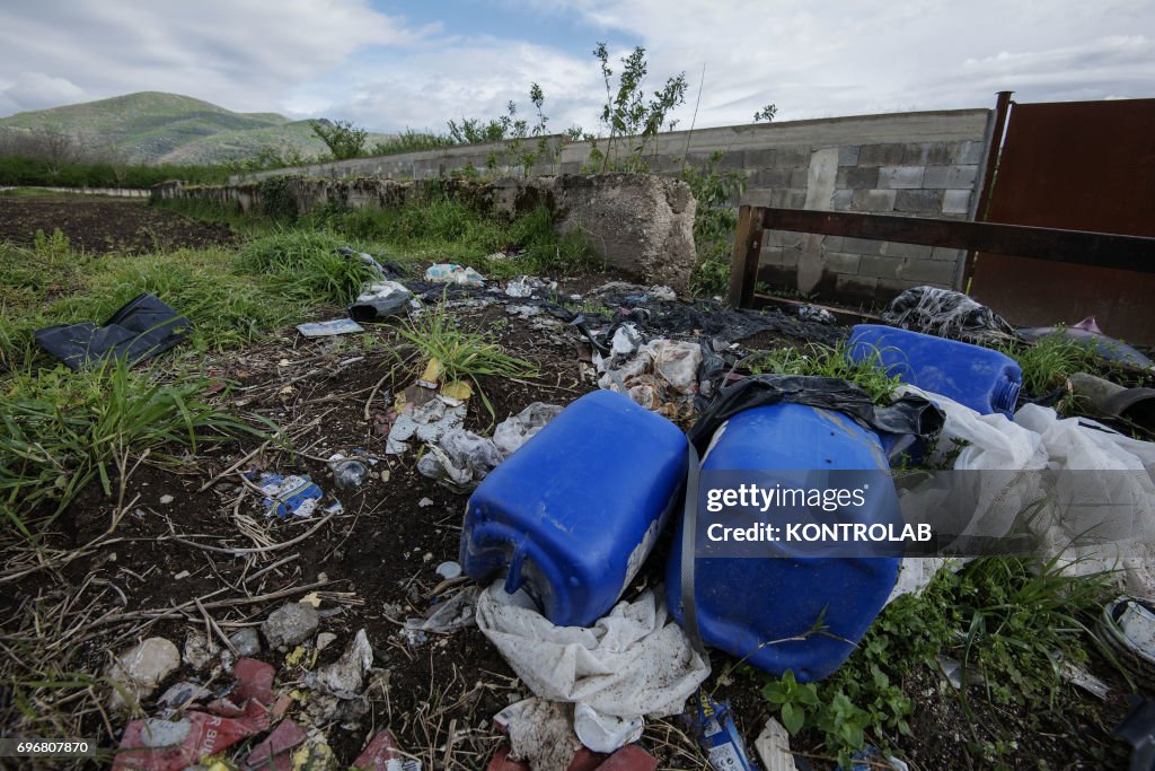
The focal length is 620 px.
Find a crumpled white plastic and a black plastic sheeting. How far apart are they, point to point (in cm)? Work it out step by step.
Crumpled white plastic: pixel (597, 656), depth ≈ 83.5 cm
Black plastic sheeting: pixel (825, 395), depth ≈ 102.7 cm
Offset in the image plane ≈ 51.9 cm
Depth offset = 102.7 − 83.5 = 19.2 cm
Total distance = √(offset in the image plane² + depth offset²) = √(51.9² + 19.2²) = 55.3 cm
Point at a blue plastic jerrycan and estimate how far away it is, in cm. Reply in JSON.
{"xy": [779, 564], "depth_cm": 82.5}
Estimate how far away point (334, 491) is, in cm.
111.7
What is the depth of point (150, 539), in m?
0.951
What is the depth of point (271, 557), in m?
0.984
